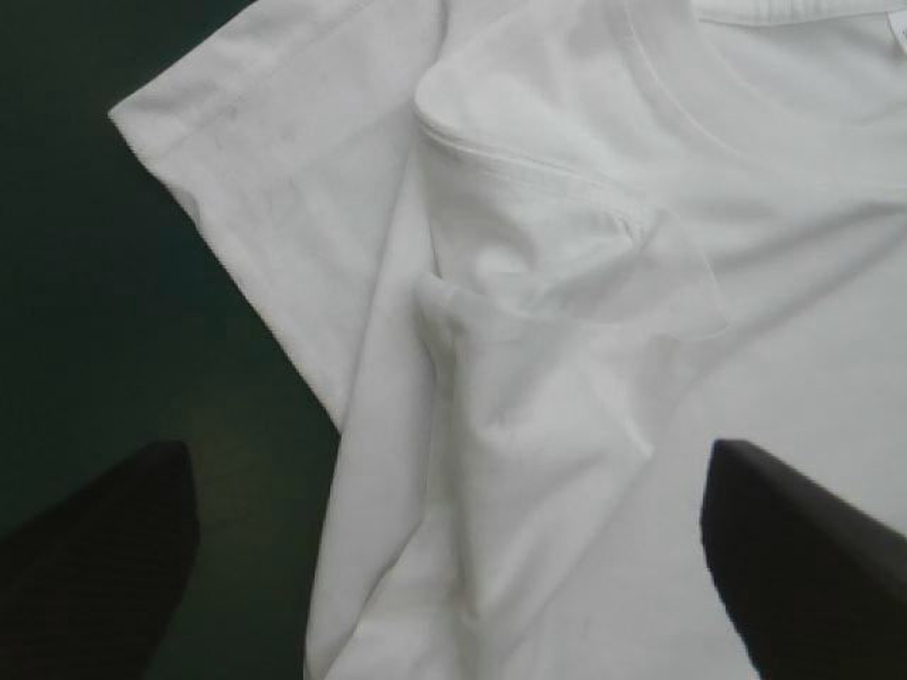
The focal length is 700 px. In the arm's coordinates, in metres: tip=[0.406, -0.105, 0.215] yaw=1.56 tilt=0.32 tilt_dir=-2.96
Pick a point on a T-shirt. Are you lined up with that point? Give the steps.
T-shirt: pixel (675, 312)
Spot straight below the gripper: (473, 383)
Error right in the image ≈ 0.071 m
Error up in the image ≈ 0.021 m
Image right, in the arm's axes = (cos(yaw), sin(yaw)) = (cos(1.56), sin(1.56)) = (0.011, 1.000)
Image up, in the arm's axes = (-sin(yaw), cos(yaw)) = (-1.000, 0.011)
Move = error right × image right + error up × image up = 0.071 × (0.011, 1.000) + 0.021 × (-1.000, 0.011) = (-0.020, 0.071) m
Goal = tip + move = (0.406, -0.105) + (-0.020, 0.071) = (0.386, -0.034) m
Length of the move = √((-0.020)² + 0.071²) = 0.074 m
Lined up (within 0.02 m)? 0.074 ≥ 0.02, so no
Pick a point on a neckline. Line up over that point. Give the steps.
Neckline: pixel (842, 155)
Spot straight below the gripper: (473, 383)
Error right in the image ≈ 0.125 m
Error up in the image ≈ 0.073 m
Image right, in the arm's axes = (cos(yaw), sin(yaw)) = (cos(1.56), sin(1.56)) = (0.011, 1.000)
Image up, in the arm's axes = (-sin(yaw), cos(yaw)) = (-1.000, 0.011)
Move = error right × image right + error up × image up = 0.125 × (0.011, 1.000) + 0.073 × (-1.000, 0.011) = (-0.072, 0.126) m
Goal = tip + move = (0.406, -0.105) + (-0.072, 0.126) = (0.334, 0.021) m
Length of the move = √((-0.072)² + 0.126²) = 0.145 m
Already lined up (within 0.02 m)? 0.145 ≥ 0.02, so no
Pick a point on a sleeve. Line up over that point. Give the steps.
Sleeve: pixel (275, 131)
Spot straight below the gripper: (473, 383)
Error right in the image ≈ -0.069 m
Error up in the image ≈ 0.090 m
Image right, in the arm's axes = (cos(yaw), sin(yaw)) = (cos(1.56), sin(1.56)) = (0.011, 1.000)
Image up, in the arm's axes = (-sin(yaw), cos(yaw)) = (-1.000, 0.011)
Move = error right × image right + error up × image up = -0.069 × (0.011, 1.000) + 0.090 × (-1.000, 0.011) = (-0.091, -0.068) m
Goal = tip + move = (0.406, -0.105) + (-0.091, -0.068) = (0.315, -0.173) m
Length of the move = √((-0.091)² + (-0.068)²) = 0.114 m
Already lined up (within 0.02 m)? 0.114 ≥ 0.02, so no
